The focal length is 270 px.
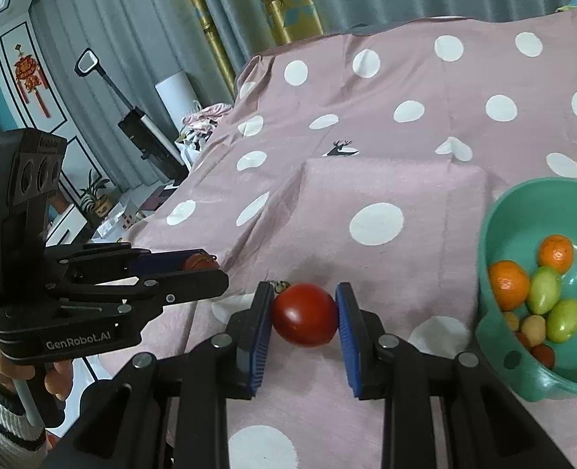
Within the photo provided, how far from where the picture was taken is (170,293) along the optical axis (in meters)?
0.131

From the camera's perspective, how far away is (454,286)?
0.193 metres

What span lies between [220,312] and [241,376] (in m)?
0.208

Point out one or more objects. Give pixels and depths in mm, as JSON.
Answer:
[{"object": "stick vacuum", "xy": [145, 130], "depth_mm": 1225}]

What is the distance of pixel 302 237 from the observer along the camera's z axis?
0.347 m

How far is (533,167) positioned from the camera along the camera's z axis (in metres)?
0.256

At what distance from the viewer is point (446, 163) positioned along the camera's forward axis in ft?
0.967

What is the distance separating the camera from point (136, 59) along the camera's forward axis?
1.123 metres

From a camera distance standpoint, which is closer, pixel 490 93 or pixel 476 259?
pixel 476 259

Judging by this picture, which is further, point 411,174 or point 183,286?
point 411,174

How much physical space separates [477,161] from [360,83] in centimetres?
35.4

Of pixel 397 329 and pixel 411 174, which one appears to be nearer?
pixel 397 329

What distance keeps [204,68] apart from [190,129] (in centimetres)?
59.4

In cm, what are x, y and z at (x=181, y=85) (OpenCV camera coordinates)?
(-51.3, -68.7, 103.8)

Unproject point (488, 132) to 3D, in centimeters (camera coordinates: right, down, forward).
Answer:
(34.5, -17.5, 34.2)

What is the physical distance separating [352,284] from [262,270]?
0.115m

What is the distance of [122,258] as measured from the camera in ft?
0.512

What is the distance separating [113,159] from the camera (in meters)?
1.886
